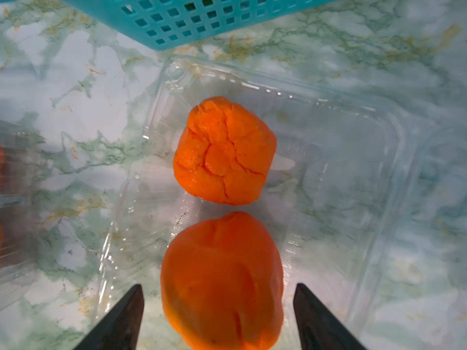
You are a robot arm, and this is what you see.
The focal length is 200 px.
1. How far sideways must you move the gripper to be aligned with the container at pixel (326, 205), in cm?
8.3 centimeters right.
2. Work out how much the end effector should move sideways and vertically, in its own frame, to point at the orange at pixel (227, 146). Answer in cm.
0.8 centimeters right / 5.1 centimeters up.
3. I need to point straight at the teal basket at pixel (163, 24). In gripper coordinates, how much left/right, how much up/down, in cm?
3.4 centimeters left / 11.3 centimeters up.
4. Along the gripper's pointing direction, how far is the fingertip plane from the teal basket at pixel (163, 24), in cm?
10.3 centimeters.
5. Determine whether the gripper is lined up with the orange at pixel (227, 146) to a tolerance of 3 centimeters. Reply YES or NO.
NO.
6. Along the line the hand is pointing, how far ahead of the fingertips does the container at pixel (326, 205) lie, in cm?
6.6 centimeters.
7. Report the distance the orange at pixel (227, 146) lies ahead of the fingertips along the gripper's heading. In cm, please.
5.1 centimeters.
